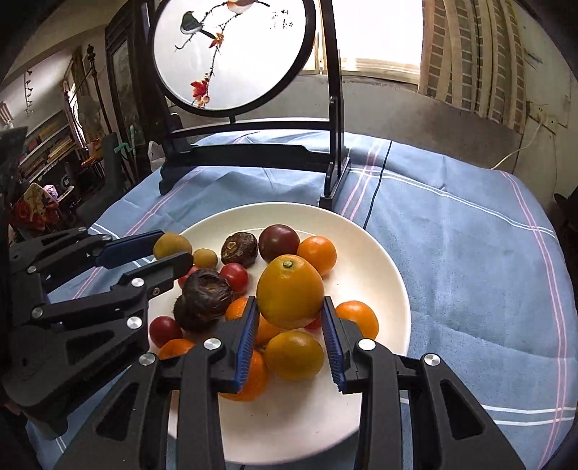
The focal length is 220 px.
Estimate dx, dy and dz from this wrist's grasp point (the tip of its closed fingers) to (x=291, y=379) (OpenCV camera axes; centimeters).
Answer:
(0.0, 5.4, 0.4)

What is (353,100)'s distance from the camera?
2.532 feet

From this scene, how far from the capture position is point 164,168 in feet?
1.280

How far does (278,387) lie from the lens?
0.145m

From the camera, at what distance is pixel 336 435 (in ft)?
0.314

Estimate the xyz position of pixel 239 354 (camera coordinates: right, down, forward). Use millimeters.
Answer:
(-19, 40, 75)

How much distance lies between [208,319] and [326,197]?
0.205 meters

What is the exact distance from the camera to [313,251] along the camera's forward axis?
19.7 cm

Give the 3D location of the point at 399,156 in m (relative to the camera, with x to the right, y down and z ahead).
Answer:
(0.217, -0.179, 0.382)

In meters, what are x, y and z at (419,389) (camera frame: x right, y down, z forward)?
(0.046, 0.051, 0.057)

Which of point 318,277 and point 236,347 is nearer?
point 236,347

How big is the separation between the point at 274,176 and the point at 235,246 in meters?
0.199

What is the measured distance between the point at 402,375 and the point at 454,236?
0.824ft

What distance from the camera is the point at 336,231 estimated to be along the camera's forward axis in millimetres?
228

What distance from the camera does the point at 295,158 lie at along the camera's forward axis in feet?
1.055

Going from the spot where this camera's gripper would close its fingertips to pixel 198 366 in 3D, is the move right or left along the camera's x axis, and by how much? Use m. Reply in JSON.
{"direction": "left", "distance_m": 0.032}

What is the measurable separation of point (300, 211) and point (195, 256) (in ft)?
0.408

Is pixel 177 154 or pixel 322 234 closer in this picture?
pixel 322 234

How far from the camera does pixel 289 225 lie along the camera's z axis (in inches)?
9.88

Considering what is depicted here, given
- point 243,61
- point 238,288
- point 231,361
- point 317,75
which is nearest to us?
point 231,361

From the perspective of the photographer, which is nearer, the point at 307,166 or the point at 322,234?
the point at 322,234

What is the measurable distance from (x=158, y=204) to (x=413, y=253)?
0.417 meters

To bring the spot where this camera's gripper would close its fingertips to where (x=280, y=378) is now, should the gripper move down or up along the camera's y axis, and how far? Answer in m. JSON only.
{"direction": "down", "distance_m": 0.065}

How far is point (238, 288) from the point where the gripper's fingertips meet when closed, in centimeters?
8.2

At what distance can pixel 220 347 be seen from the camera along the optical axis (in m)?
0.073

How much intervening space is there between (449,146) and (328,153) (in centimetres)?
77.9

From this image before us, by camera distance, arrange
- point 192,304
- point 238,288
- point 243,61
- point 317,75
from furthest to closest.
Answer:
point 317,75 > point 243,61 > point 238,288 > point 192,304
